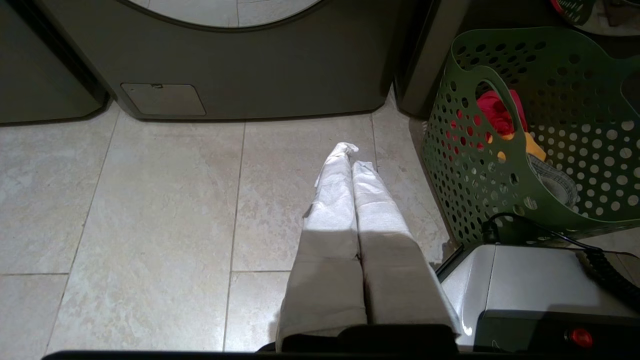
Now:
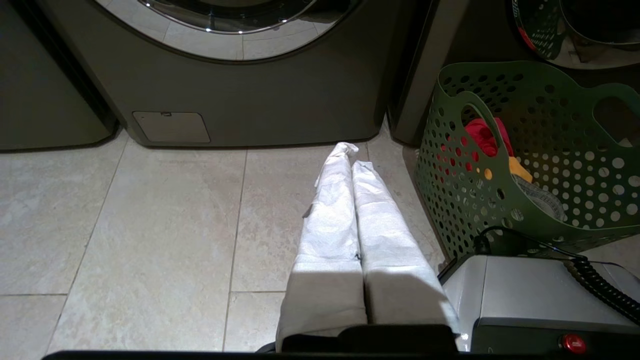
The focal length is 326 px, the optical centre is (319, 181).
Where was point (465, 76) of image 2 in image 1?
[482, 44]
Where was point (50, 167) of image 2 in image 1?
[41, 142]
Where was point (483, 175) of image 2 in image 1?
[496, 158]
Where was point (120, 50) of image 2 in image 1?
[100, 17]
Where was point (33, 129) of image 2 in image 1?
[17, 102]
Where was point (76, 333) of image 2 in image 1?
[80, 312]
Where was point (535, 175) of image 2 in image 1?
[549, 152]
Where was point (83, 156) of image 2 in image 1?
[74, 130]
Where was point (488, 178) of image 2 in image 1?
[501, 161]
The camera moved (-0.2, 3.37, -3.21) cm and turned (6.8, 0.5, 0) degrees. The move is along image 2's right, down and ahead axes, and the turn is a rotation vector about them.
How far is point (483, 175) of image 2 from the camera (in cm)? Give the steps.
Match in image 1: (496, 158)
Lens distortion: small
With the camera's turn undone = (496, 158) rotated by (-6.8, -0.5, 0) degrees = (492, 197)
Shift in y = 197 - 175 = 22 px
Pixels from centre = 197 - 181 = 16 px
Depth = (focal length · move down - pixels from centre · move ahead) / shift = (326 · 3.37 - 16 · (-3.21)) / 22 = (1098.62 - (-51.36)) / 22 = 1149.98 / 22 = 52.3 cm
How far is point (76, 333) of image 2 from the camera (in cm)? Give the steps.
Match in image 1: (80, 312)
Lens distortion: small
With the camera's turn undone = (80, 312) rotated by (-6.8, -0.5, 0) degrees = (62, 361)
Shift in y = 361 - 333 = 28 px
Pixels from centre = 361 - 181 = 180 px
Depth = (focal length · move down - pixels from centre · move ahead) / shift = (326 · 3.37 - 180 · (-3.21)) / 28 = (1098.62 - (-577.8)) / 28 = 1676.42 / 28 = 59.9 cm
